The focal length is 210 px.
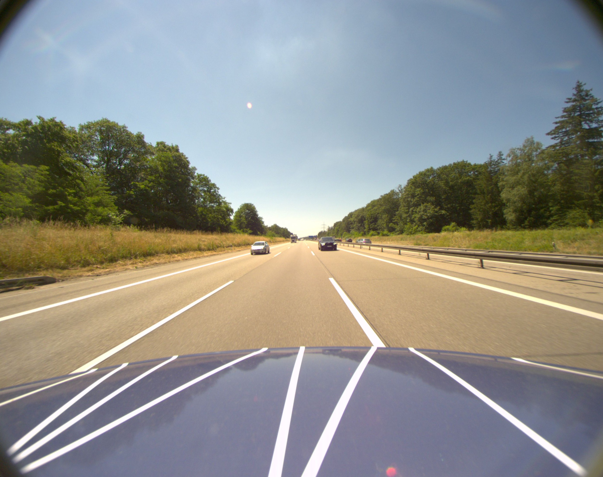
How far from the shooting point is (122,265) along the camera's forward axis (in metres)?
13.6

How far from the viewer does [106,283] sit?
9495 mm

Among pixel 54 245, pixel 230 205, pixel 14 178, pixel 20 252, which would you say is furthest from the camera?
pixel 230 205

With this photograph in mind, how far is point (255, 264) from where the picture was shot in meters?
14.8

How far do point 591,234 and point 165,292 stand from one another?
37226 millimetres

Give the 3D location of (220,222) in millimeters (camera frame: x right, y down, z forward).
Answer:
(-21421, -4782, 55265)

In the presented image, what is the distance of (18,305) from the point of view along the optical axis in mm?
6379

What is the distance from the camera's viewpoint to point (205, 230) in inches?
2010

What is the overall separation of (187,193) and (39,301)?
1793 inches

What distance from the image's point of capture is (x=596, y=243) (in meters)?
20.4

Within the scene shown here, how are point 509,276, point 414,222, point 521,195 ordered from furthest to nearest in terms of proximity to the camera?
point 414,222
point 521,195
point 509,276

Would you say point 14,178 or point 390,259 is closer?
point 390,259

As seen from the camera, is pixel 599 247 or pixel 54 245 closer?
pixel 54 245

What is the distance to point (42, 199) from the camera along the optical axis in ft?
67.5

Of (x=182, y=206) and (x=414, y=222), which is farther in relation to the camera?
(x=414, y=222)

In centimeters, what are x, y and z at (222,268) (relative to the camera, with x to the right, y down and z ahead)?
(-494, 170, 1302)

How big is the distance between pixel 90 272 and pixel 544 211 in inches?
2608

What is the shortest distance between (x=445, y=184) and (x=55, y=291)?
271 feet

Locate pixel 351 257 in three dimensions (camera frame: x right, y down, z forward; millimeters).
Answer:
(3990, 1324, 17207)

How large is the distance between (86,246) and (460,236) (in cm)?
4913

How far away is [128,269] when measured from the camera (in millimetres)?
12841

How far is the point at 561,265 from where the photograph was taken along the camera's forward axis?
19.7ft

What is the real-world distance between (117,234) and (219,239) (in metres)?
18.3
